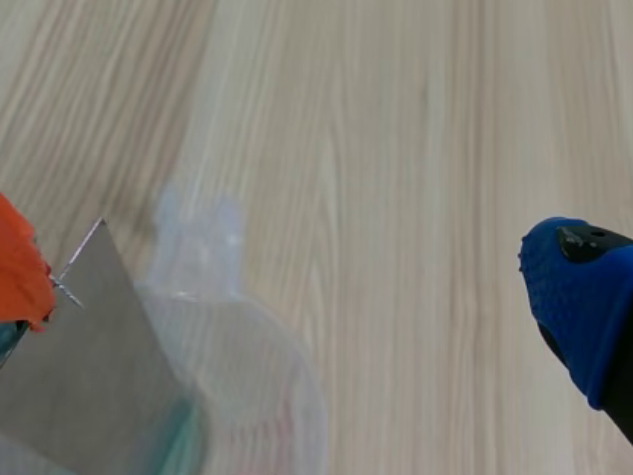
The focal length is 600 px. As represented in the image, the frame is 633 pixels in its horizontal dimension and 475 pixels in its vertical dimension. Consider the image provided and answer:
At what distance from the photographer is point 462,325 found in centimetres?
33.3

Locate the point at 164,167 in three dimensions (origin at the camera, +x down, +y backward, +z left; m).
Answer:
(-0.034, -0.292, 0.074)

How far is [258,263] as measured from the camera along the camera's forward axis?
0.30m

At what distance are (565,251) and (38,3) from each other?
0.29 meters

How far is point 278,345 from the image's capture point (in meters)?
0.28

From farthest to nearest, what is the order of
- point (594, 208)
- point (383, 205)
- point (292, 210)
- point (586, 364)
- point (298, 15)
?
point (594, 208), point (298, 15), point (383, 205), point (292, 210), point (586, 364)

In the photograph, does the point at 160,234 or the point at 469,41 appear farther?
the point at 469,41

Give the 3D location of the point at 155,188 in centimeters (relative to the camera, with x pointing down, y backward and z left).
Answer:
(-2.3, -28.6, 7.7)

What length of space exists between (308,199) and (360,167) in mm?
41

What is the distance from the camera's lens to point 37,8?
29.2 centimetres

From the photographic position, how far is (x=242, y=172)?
309mm

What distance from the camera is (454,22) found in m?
0.42

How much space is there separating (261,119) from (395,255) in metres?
0.10

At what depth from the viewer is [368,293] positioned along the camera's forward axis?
31.5 cm

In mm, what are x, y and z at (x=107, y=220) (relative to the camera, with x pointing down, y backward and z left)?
(-8, -272, 95)

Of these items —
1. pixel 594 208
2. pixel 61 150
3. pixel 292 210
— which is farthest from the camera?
pixel 594 208

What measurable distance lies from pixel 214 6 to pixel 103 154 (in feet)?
0.38

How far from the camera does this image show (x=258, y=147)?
31.8 cm

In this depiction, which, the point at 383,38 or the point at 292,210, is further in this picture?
the point at 383,38

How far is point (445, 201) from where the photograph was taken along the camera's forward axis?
35.7cm

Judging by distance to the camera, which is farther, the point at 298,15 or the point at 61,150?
the point at 298,15

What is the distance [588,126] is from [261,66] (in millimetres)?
259

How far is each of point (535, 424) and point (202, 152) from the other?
0.23 meters
